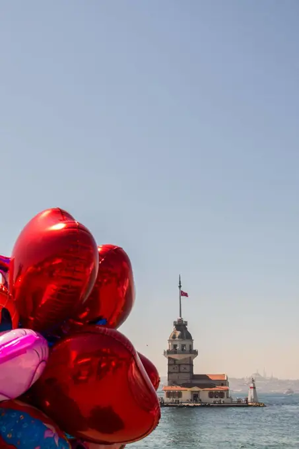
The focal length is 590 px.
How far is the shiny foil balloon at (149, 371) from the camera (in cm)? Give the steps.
Edge pixels: (138, 352), (156, 390)
Real size ≈ 44.2 cm
Size in pixels = √((156 - 138)² + (390 - 352)²) = 42 px
Depth = focal length × real size / size in pixels = 590 × 44.2 / 42 = 620.9 cm
